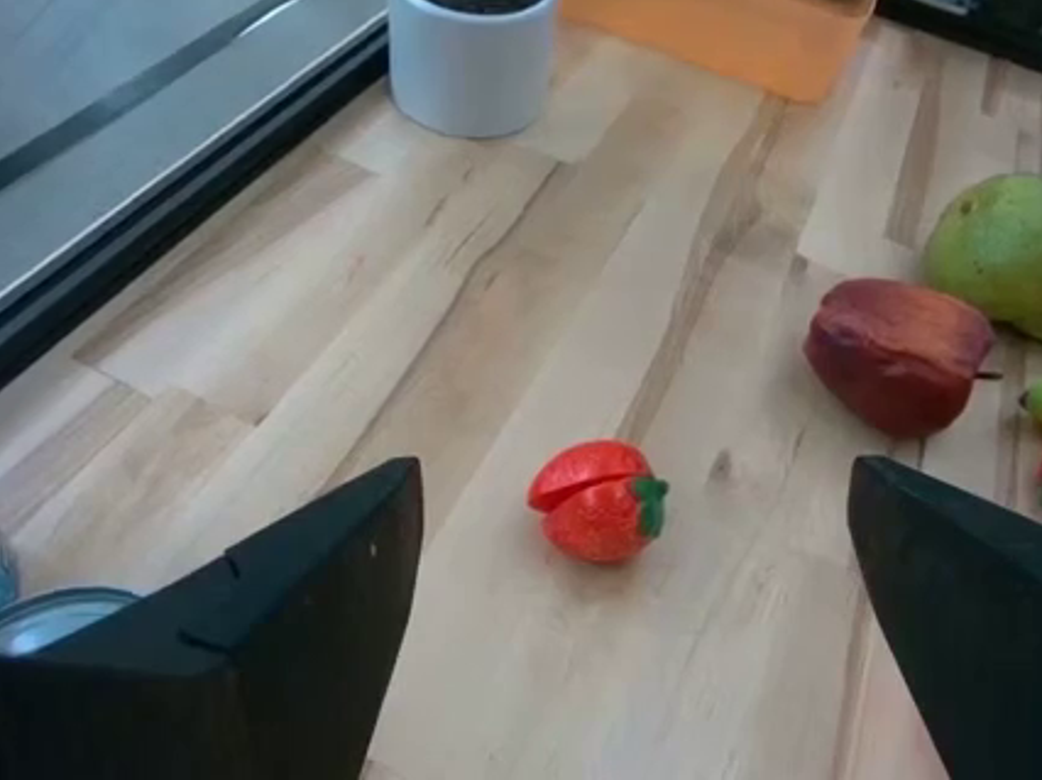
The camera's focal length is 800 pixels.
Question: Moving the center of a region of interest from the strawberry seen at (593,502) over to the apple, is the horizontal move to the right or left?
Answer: right

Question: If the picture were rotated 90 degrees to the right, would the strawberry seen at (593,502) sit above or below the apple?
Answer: above

